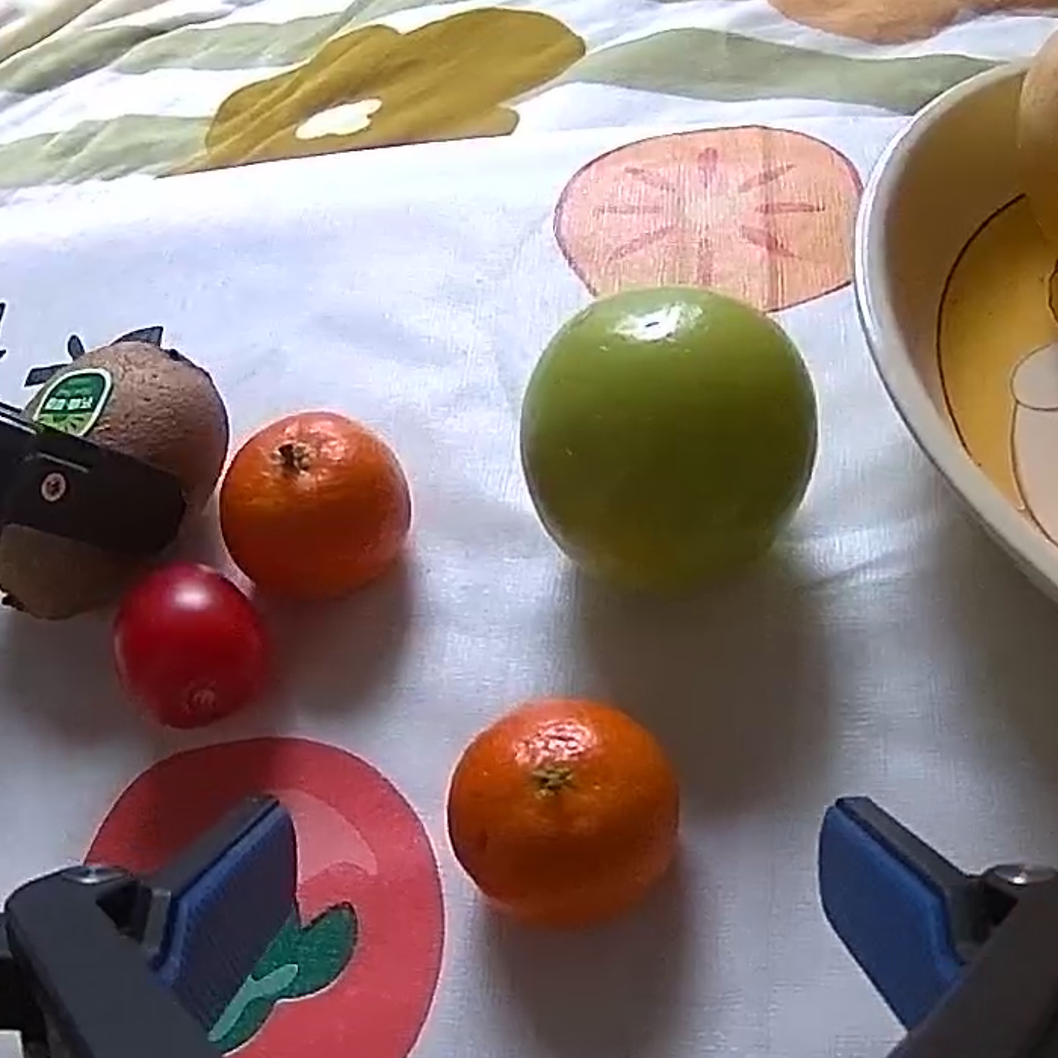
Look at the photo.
[request] Looking at the picture, what's the actual width of the small green apple at column 671, row 414? Tell me briefly.
[reply] Something like 5.2 cm.
[request] Would you say the kiwi or the small green apple at column 671, row 414 is farther from the camera? Tell me briefly.
[reply] Probably the kiwi.
